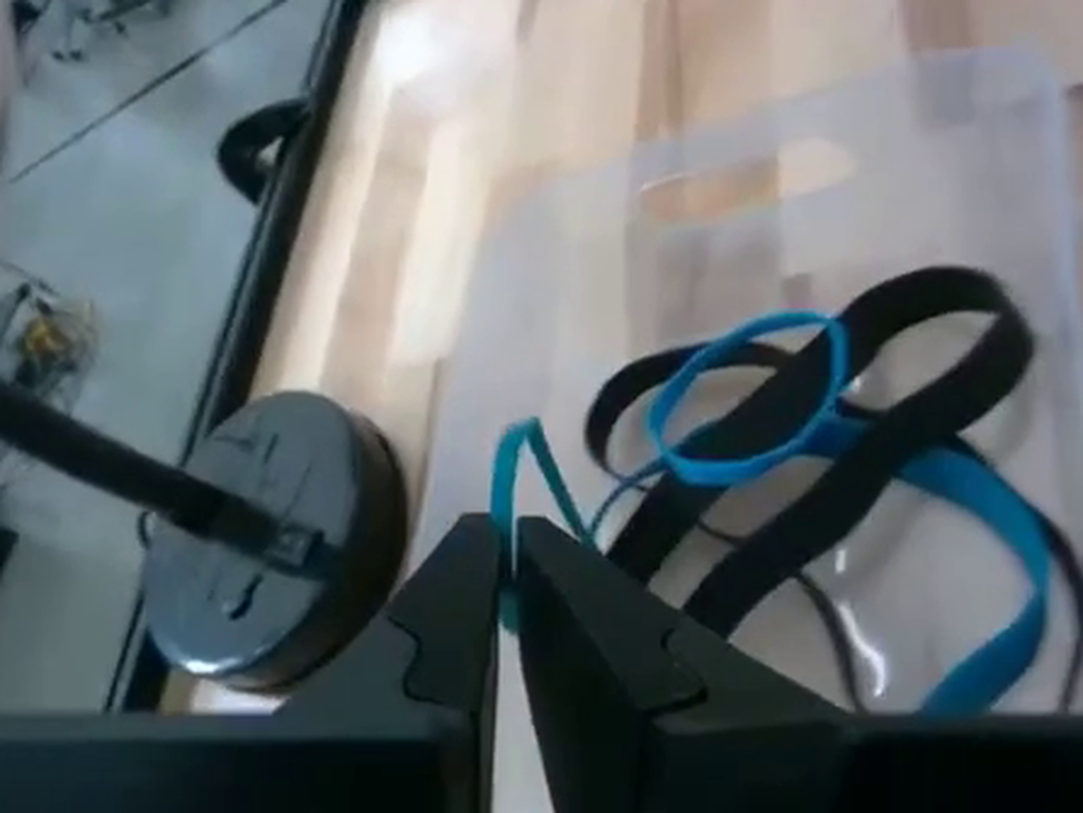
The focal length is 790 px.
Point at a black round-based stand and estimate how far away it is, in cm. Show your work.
Location: (258, 612)
Endpoints: (219, 680), (342, 405)
Size in the image = √((342 - 219)² + (680 - 405)²) = 301 px
True size ≈ 11.6 cm
Distance = focal length × true size / size in the image = 790 × 11.6 / 301 = 30.4 cm
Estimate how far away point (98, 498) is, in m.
2.243
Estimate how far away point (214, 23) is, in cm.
341.4
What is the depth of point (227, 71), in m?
3.066
